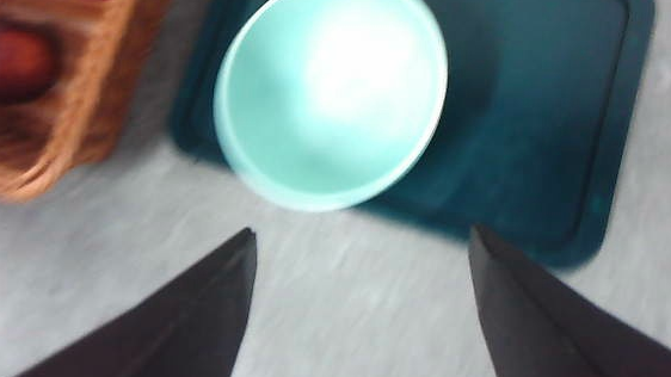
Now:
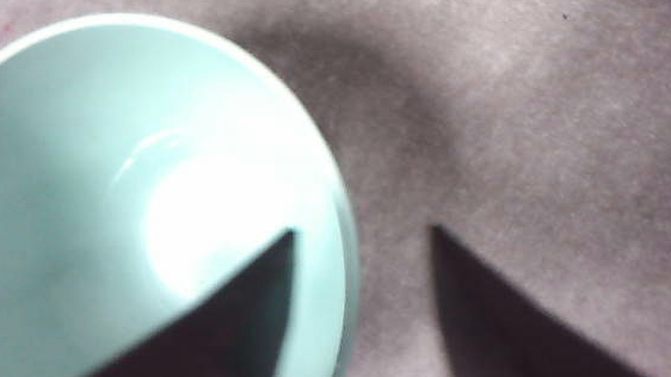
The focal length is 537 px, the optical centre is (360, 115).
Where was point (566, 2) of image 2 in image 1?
[403, 254]
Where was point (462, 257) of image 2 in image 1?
on the gripper
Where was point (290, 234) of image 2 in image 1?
on the gripper
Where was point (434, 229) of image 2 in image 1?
on the gripper
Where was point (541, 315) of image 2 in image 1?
on the gripper
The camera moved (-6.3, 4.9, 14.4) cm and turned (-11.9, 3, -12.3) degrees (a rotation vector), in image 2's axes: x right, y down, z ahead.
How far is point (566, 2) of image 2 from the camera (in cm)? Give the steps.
Match in image 1: (403, 254)
Lens distortion: small
Corrected for the turn = (403, 254) rotated by (11.9, -3, 12.3) degrees = (356, 143)
Parallax in x = 356 − 566 = -210 px
Pixels from centre = 356 − 360 = -4 px
Depth = (focal length × move right − pixels from centre × move ahead) ÷ parallax = (537 × (-6.3) − (-4) × 14.4) ÷ (-210) = (-3383.1 − (-57.6)) ÷ (-210) = -3325.5 ÷ (-210) = 15.8 cm
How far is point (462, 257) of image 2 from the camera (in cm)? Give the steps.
Match in image 1: it moves with the camera, so can't triangulate
Depth ≈ 10.4 cm
